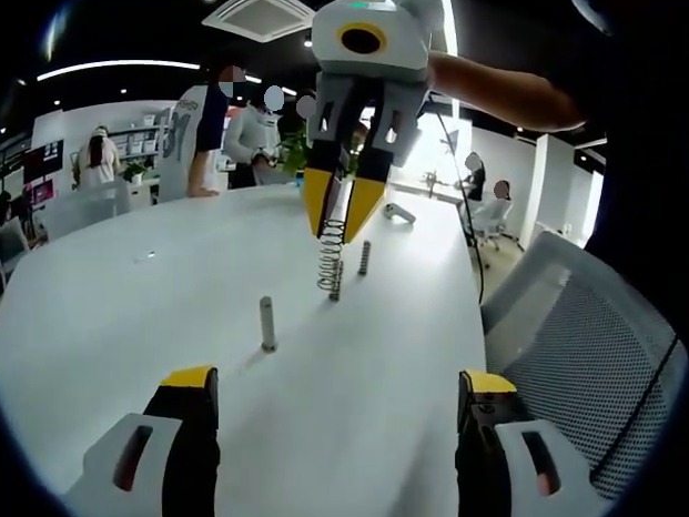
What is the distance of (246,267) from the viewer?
365 mm

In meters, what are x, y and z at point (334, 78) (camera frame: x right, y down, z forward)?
(-0.007, -0.137, 0.139)

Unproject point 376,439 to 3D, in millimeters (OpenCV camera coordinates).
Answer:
(24, 135, 136)

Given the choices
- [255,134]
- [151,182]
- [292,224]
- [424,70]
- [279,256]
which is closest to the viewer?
[424,70]

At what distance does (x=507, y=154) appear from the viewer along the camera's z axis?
12.803ft

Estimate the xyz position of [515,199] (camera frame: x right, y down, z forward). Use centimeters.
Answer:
(379.1, -135.1, 409.1)

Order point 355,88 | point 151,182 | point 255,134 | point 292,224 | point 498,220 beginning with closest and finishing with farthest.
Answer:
point 355,88 → point 292,224 → point 255,134 → point 151,182 → point 498,220

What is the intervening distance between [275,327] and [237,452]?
14.8 cm

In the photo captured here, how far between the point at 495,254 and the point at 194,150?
414.5 cm

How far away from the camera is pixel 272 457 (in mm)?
112

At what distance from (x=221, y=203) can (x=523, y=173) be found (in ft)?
18.50

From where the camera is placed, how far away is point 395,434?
14.1cm

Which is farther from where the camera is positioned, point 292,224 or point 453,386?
point 292,224

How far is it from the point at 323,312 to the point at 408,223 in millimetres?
610

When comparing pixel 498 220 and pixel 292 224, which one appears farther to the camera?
pixel 498 220

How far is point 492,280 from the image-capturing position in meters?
2.42

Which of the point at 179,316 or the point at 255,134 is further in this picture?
the point at 255,134

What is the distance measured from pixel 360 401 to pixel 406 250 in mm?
411

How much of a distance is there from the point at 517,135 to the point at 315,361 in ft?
19.66

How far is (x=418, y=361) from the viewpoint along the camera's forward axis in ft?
0.72

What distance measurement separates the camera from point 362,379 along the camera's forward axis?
7.58 inches

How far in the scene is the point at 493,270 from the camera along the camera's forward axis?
272.7cm

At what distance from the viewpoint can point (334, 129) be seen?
0.15 metres
